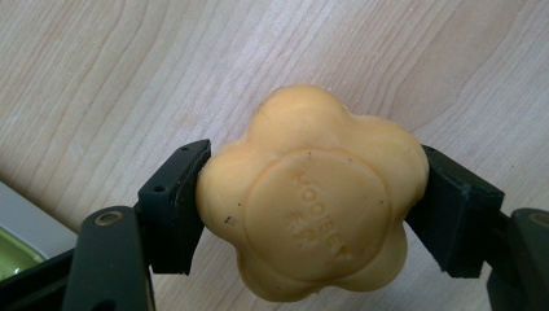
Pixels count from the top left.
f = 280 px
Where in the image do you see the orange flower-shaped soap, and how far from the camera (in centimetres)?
(311,195), 6.1 centimetres

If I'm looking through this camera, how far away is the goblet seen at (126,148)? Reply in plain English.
I'd need a view that shows the goblet, and this one doesn't.

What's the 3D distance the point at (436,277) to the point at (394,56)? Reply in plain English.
I'd say 9.9 centimetres.

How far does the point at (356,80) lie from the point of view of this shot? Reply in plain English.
It's about 12.0 centimetres away.

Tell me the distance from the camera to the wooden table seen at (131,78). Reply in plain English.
Its depth is about 12.6 centimetres.

